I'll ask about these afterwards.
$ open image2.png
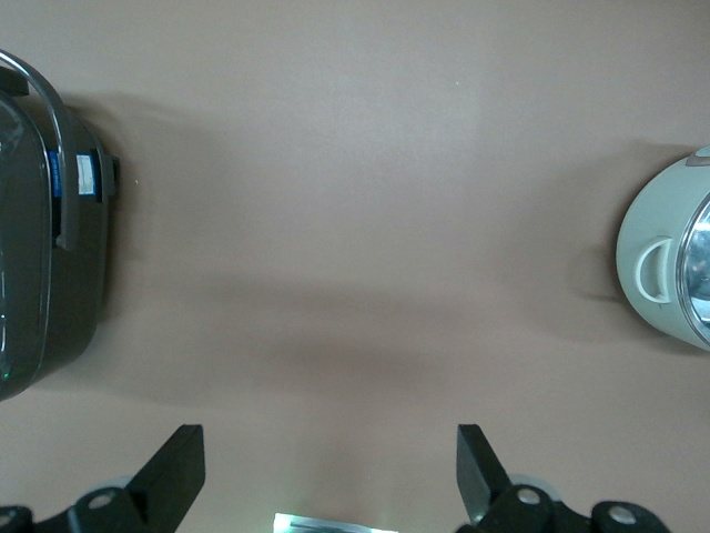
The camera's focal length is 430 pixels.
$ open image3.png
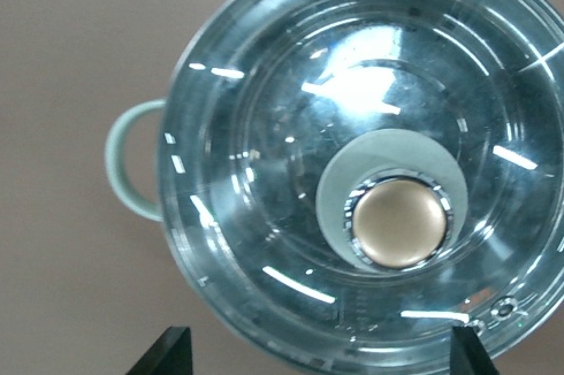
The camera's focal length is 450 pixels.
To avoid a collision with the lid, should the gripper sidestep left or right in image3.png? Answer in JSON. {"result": "left"}
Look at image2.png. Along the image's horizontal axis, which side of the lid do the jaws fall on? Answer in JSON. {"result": "right"}
